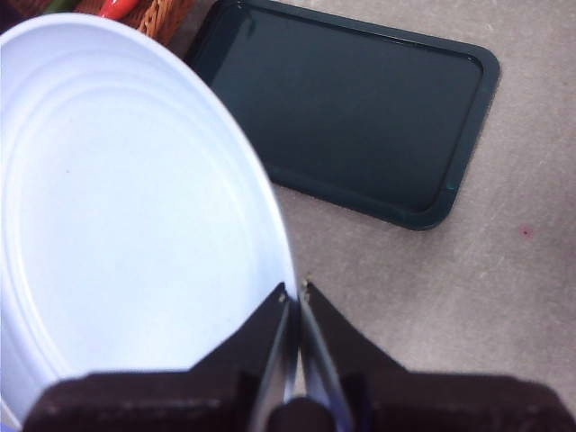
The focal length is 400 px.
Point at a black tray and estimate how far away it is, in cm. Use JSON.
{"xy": [361, 114], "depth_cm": 34.1}
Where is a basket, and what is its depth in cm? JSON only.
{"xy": [157, 18], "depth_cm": 33.5}
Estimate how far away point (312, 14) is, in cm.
37.6
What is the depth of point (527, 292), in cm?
28.5
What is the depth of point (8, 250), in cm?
18.5
